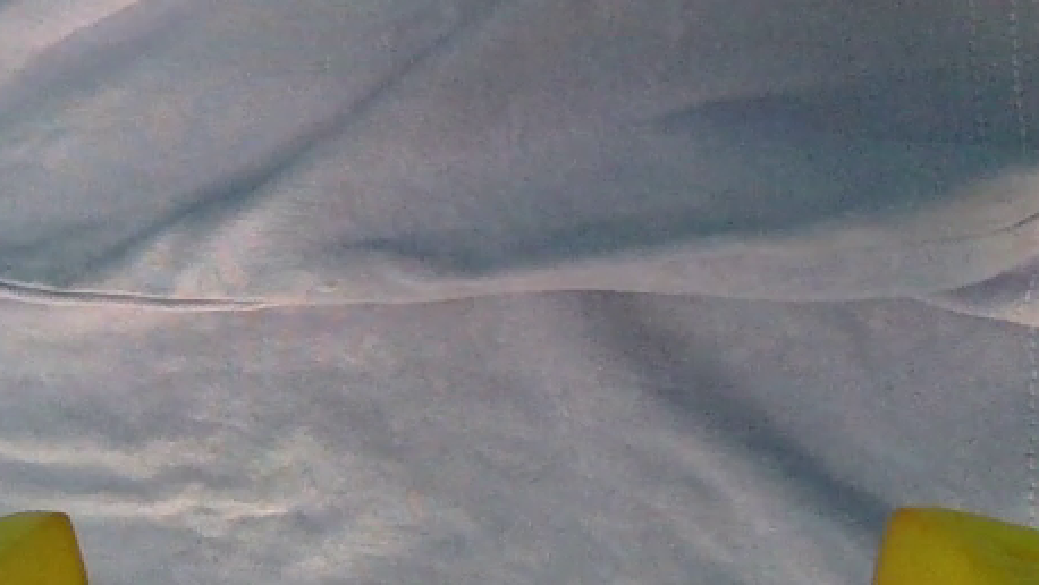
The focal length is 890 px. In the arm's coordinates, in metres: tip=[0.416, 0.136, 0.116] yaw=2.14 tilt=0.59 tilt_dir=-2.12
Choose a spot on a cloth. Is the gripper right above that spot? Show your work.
Cloth: pixel (484, 196)
Spot straight below the gripper: (609, 415)
Error right in the picture ≈ -0.027 m
Error up in the picture ≈ 0.048 m
Picture right, in the arm's axes = (cos(yaw), sin(yaw)) = (cos(2.14), sin(2.14)) = (-0.539, 0.842)
Picture up, in the arm's axes = (-sin(yaw), cos(yaw)) = (-0.842, -0.539)
Move = error right × picture right + error up × picture up = -0.027 × (-0.539, 0.842) + 0.048 × (-0.842, -0.539) = (-0.026, -0.049) m
Goal = tip + move = (0.416, 0.136) + (-0.026, -0.049) = (0.390, 0.087) m
Length of the move = √((-0.026)² + (-0.049)²) = 0.055 m
Lined up (within 0.02 m)? 0.055 ≥ 0.02, so no
